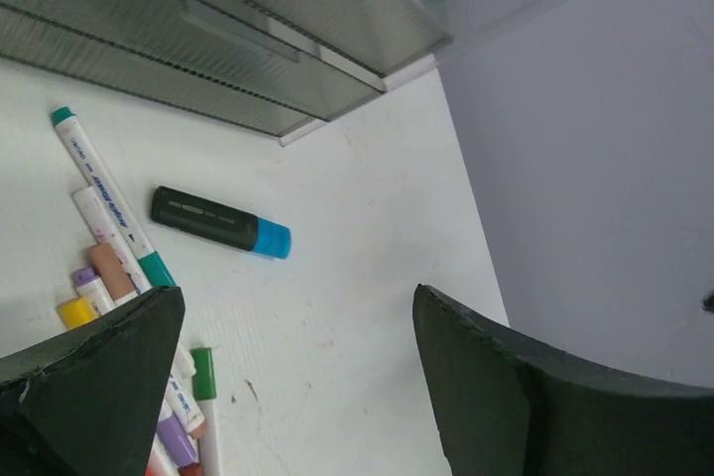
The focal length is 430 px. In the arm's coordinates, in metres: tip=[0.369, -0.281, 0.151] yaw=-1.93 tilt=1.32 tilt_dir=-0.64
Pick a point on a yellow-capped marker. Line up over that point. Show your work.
Yellow-capped marker: pixel (75, 311)
Spot straight below the gripper: (120, 326)
Gap right in the picture ≈ -0.027 m
Gap up in the picture ≈ 0.004 m
Picture right, in the arm's axes = (cos(yaw), sin(yaw)) = (cos(-1.93), sin(-1.93)) = (-0.352, -0.936)
Picture up, in the arm's axes = (-sin(yaw), cos(yaw)) = (0.936, -0.352)
Move = gap right × picture right + gap up × picture up = -0.027 × (-0.352, -0.936) + 0.004 × (0.936, -0.352) = (0.013, 0.024) m
New position = tip + move = (0.369, -0.281) + (0.013, 0.024) = (0.382, -0.257) m
Length of the move = √(0.013² + 0.024²) = 0.027 m
Lined up before moving (within 0.02 m)? 0.027 ≥ 0.02, so no
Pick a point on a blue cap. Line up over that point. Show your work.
Blue cap: pixel (271, 245)
Spot straight below the gripper: (120, 326)
Gap right in the picture ≈ 0.093 m
Gap up in the picture ≈ 0.065 m
Picture right, in the arm's axes = (cos(yaw), sin(yaw)) = (cos(-1.93), sin(-1.93)) = (-0.352, -0.936)
Picture up, in the arm's axes = (-sin(yaw), cos(yaw)) = (0.936, -0.352)
Move = gap right × picture right + gap up × picture up = 0.093 × (-0.352, -0.936) + 0.065 × (0.936, -0.352) = (0.028, -0.110) m
New position = tip + move = (0.369, -0.281) + (0.028, -0.110) = (0.397, -0.391) m
Length of the move = √(0.028² + (-0.110)²) = 0.114 m
Lined up before moving (within 0.02 m)? 0.114 ≥ 0.02, so no
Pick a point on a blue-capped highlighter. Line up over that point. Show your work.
Blue-capped highlighter: pixel (183, 212)
Spot straight below the gripper: (120, 326)
Gap right in the picture ≈ 0.024 m
Gap up in the picture ≈ 0.070 m
Picture right, in the arm's axes = (cos(yaw), sin(yaw)) = (cos(-1.93), sin(-1.93)) = (-0.352, -0.936)
Picture up, in the arm's axes = (-sin(yaw), cos(yaw)) = (0.936, -0.352)
Move = gap right × picture right + gap up × picture up = 0.024 × (-0.352, -0.936) + 0.070 × (0.936, -0.352) = (0.057, -0.047) m
New position = tip + move = (0.369, -0.281) + (0.057, -0.047) = (0.426, -0.328) m
Length of the move = √(0.057² + (-0.047)²) = 0.074 m
Lined up before moving (within 0.02 m)? 0.074 ≥ 0.02, so no
